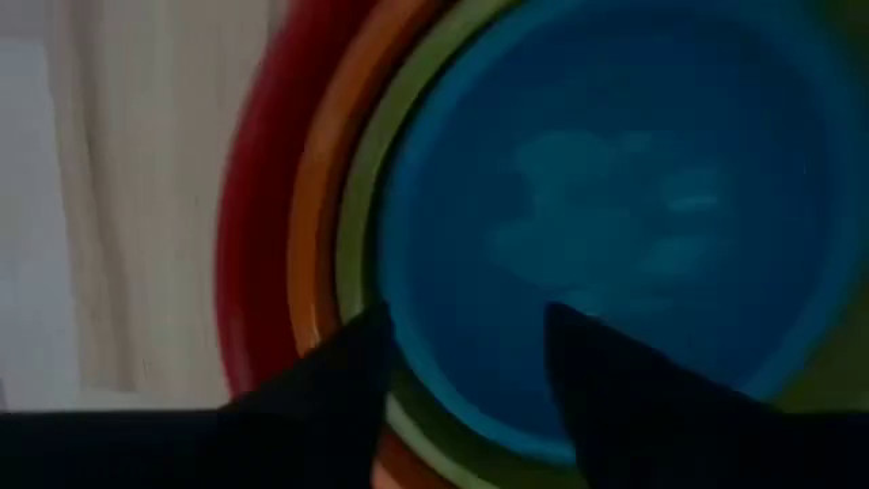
Prompt: Break down the path from the hand to the blue bowl @ x=661, y=216 into its three gripper-frame parts.
Response: right by 8 centimeters, up by 1 centimeter and forward by 7 centimeters

